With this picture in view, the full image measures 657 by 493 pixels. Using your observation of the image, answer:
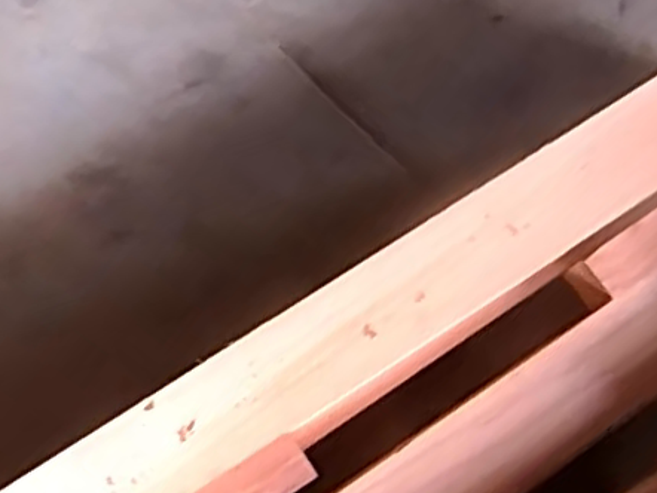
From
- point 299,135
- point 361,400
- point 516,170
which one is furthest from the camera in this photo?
point 299,135

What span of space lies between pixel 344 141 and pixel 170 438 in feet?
1.567

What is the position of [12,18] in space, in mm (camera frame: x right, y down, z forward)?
(-399, -285, 1117)

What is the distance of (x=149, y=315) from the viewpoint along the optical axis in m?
1.000

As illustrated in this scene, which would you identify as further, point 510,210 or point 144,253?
point 144,253

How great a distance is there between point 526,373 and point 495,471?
0.090 meters

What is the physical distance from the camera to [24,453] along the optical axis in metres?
0.918

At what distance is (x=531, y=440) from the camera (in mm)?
787

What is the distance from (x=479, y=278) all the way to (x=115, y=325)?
41.5 cm

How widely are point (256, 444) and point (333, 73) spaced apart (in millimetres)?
573

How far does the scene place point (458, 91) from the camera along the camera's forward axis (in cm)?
117.2

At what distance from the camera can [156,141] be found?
1.090 metres

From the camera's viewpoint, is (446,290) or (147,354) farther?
(147,354)

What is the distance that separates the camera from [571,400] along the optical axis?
0.799 m

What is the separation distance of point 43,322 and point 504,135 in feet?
1.993

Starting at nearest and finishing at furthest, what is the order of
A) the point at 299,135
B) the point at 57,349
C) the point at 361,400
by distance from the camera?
the point at 361,400
the point at 57,349
the point at 299,135

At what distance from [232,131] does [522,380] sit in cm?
49.2

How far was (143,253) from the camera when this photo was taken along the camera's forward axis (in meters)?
1.038

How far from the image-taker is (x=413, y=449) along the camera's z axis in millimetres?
741

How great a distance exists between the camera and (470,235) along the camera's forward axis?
840 millimetres

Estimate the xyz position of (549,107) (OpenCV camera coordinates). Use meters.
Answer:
(0.265, -0.164, 1.169)

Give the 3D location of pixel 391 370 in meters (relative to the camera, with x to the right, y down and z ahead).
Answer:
(0.055, 0.111, 0.790)

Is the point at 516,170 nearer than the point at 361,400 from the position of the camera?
No
